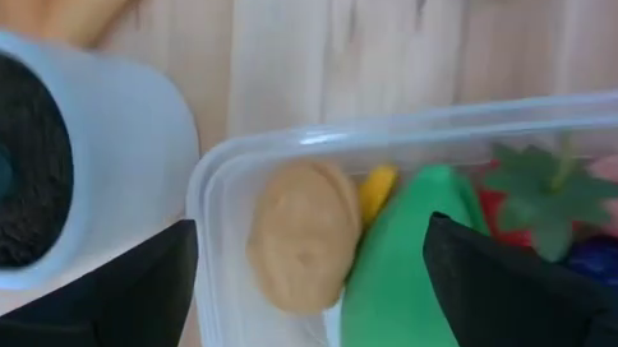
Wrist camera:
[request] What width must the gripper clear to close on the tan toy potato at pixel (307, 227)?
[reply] About 38 mm
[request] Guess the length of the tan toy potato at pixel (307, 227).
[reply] About 58 mm
